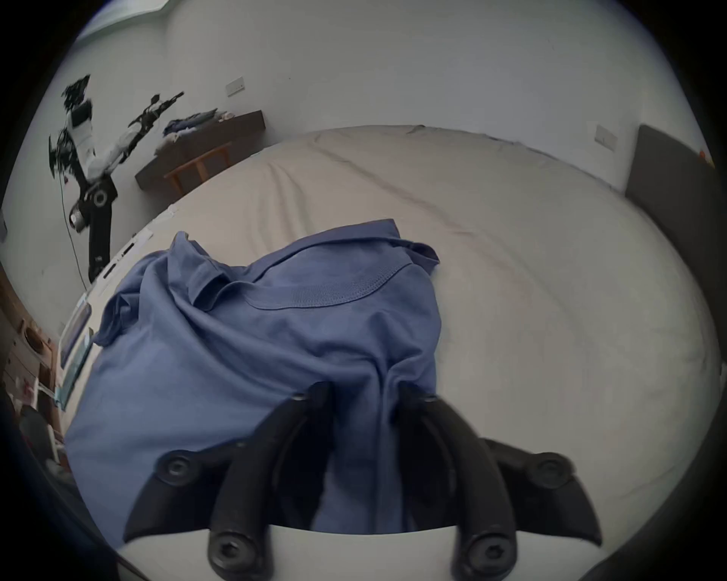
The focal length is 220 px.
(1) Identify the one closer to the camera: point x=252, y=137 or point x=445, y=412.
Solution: point x=445, y=412
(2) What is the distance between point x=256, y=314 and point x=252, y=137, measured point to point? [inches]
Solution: 58.1 in
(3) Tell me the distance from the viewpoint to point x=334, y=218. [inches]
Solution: 9.5 in
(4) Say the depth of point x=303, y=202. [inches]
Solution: 11.3 in
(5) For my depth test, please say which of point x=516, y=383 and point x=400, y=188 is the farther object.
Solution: point x=400, y=188
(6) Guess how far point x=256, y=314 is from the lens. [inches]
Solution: 5.4 in
